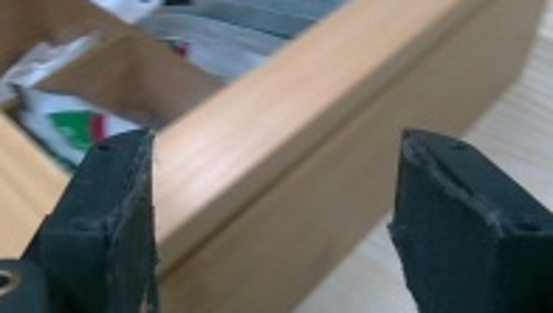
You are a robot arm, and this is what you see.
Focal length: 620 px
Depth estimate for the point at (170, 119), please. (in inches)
8.5 in, roughly.
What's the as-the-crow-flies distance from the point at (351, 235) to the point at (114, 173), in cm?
Close to 15.0 cm.
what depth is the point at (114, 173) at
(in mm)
Somewhere near 82 mm.
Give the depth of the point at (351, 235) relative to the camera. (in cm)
I'd say 22.2 cm.
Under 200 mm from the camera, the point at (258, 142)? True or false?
true
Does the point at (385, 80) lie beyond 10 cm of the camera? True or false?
true
